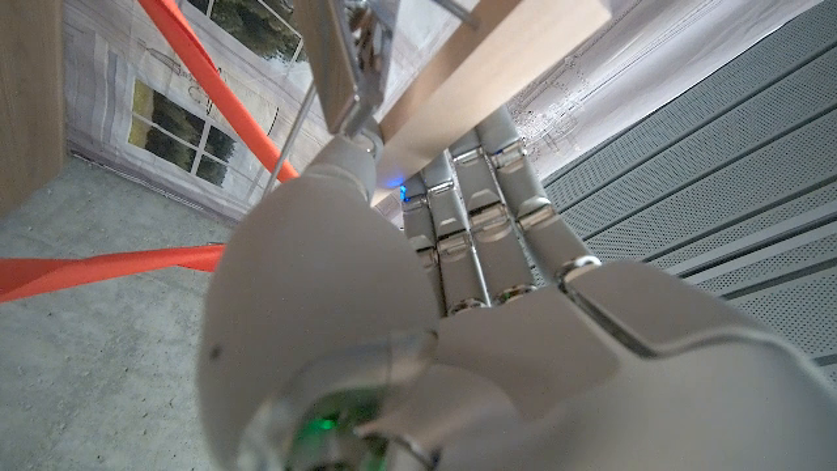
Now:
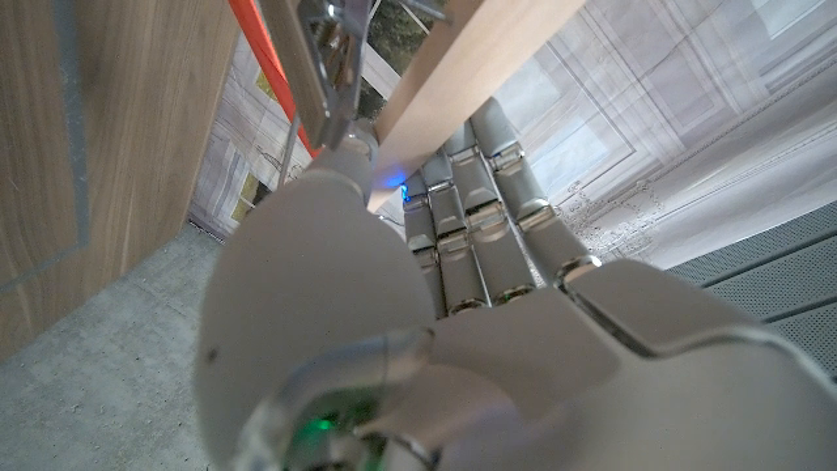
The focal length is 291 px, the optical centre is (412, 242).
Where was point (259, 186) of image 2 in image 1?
[155, 97]
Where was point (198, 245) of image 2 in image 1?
[94, 182]
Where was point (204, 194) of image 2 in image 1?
[82, 113]
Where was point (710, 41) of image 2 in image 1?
out of view
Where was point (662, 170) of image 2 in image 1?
[588, 43]
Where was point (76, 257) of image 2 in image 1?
out of view
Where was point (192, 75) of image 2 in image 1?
out of view
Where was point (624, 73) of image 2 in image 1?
out of view
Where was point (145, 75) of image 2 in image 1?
out of view
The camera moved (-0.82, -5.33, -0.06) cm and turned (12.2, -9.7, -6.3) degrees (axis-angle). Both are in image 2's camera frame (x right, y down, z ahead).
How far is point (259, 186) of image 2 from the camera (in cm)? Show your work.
In image 1: (155, 97)
Lens distortion: small, but non-square pixels can throw off triangulation
Depth: about 69.5 cm
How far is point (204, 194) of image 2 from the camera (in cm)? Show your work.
In image 1: (82, 113)
Lens distortion: small, but non-square pixels can throw off triangulation
Depth: about 74.9 cm
